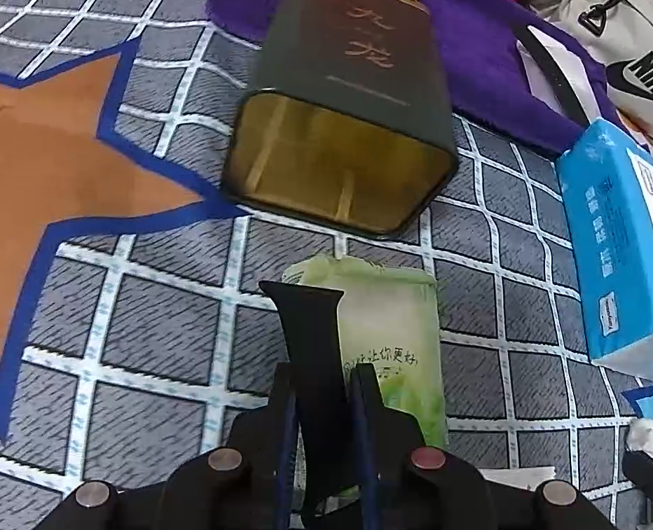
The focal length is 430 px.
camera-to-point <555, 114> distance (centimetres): 25.2
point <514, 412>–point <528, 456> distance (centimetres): 2.2
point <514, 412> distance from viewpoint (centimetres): 17.5
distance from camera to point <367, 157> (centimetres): 14.8
